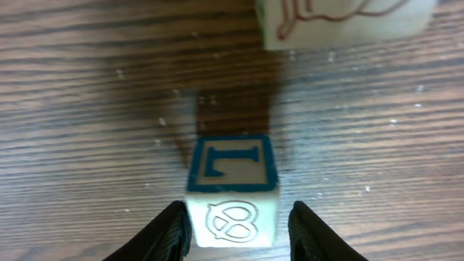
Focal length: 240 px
(1) In the gripper frame, how far must I translate up or down so I'm aligned with the lettered cube at [233, 185]?
Solution: The lettered cube at [233, 185] is 23 mm up.
(2) How far do I shift left or right to line up with the lettered cube at [233, 185]?
Solution: Close to 1 mm to the right.
